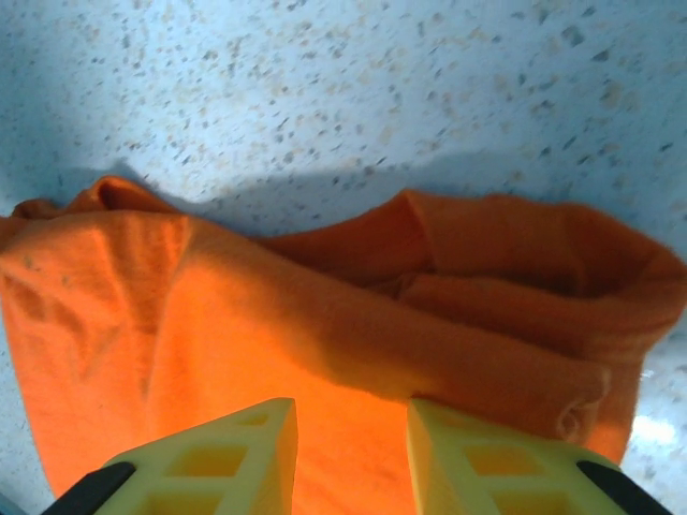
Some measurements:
**What distance separates the spot at pixel (x=612, y=387) from the spot at pixel (x=348, y=269)? Give it in cm. No need to be exact. Write numbers in words.**
Seven centimetres.

**What distance separates the spot at pixel (x=321, y=449) from the spot at pixel (x=28, y=239)? Give it in cm. No need to be exact. Write numbers in words.**
Fifteen centimetres.

**What distance separates the spot at pixel (x=96, y=232) from the spot at pixel (x=332, y=41)? Give it in cm. No need to be exact. Write numbers in words.**
Eleven centimetres.

**Please identify which of the spot at pixel (x=411, y=433) and the spot at pixel (x=28, y=239) is nearest the camera.**
The spot at pixel (x=411, y=433).

**I need to know which of the spot at pixel (x=321, y=449) and the spot at pixel (x=612, y=387) is farther from the camera.**
The spot at pixel (x=321, y=449).

**Which of the spot at pixel (x=332, y=41) and the spot at pixel (x=96, y=232) is at the greater distance from the camera?**
The spot at pixel (x=96, y=232).

**i need the depth for the spot at pixel (x=348, y=269)
Give it in cm. No need to be exact. Write numbers in words.**
Thirteen centimetres.

